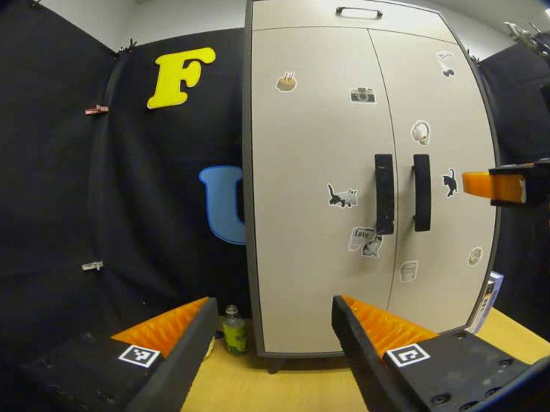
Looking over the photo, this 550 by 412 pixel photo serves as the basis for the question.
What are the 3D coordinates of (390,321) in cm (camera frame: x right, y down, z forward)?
(6.2, 7.2, 10.5)

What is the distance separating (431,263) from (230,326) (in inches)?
21.06

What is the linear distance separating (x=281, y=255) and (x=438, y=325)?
431mm

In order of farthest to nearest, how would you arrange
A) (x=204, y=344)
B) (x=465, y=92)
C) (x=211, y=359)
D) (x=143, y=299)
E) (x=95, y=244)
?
(x=143, y=299)
(x=95, y=244)
(x=211, y=359)
(x=465, y=92)
(x=204, y=344)

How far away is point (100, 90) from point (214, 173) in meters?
0.705

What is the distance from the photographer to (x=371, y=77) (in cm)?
36.3

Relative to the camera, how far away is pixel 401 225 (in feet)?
1.274

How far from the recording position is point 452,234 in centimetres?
36.9

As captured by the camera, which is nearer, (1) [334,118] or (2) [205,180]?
(1) [334,118]

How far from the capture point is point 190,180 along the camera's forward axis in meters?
0.819

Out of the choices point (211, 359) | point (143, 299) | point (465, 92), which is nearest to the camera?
point (465, 92)

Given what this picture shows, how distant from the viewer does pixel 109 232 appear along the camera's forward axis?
787 millimetres

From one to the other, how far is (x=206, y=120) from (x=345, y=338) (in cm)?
86.0

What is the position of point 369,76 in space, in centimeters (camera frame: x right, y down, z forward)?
(18.3, -27.6, 36.4)

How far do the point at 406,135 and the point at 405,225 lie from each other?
0.186 meters

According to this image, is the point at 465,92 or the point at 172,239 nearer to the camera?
the point at 465,92

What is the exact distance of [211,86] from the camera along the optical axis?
775 mm

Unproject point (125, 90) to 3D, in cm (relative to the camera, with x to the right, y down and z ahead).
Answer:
(-65.4, -55.5, 76.3)

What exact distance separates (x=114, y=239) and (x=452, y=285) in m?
1.104

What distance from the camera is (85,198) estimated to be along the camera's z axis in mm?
702

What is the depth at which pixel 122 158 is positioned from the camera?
2.543 ft

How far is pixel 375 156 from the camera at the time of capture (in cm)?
35.0

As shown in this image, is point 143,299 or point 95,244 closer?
point 95,244
